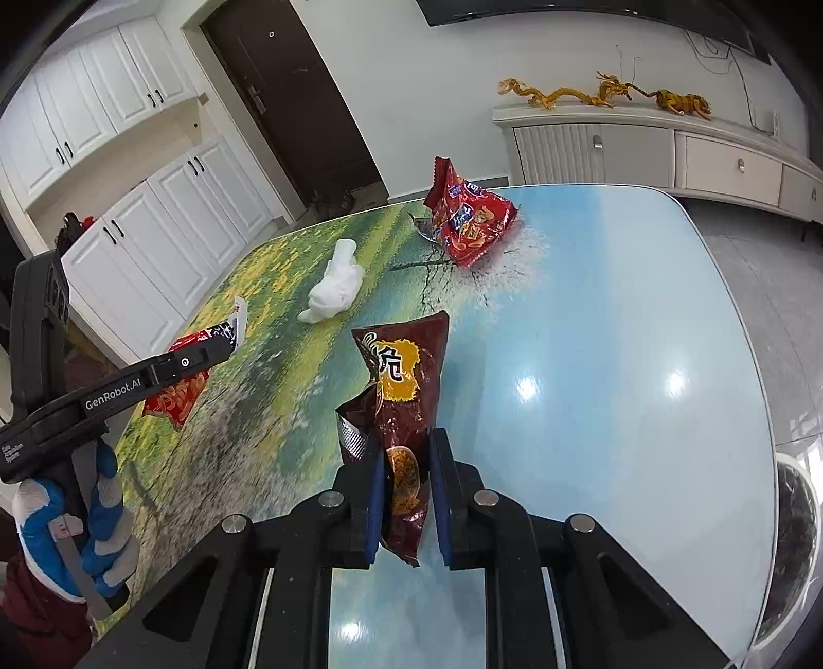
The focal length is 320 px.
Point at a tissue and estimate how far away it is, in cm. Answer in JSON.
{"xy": [333, 296], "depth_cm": 21.6}
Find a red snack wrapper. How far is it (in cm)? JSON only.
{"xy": [469, 217], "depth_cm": 21.6}
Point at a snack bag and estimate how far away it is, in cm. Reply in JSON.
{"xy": [401, 354], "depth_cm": 12.5}
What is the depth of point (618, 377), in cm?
12.5
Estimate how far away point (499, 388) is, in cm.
14.8
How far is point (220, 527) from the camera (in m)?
0.062
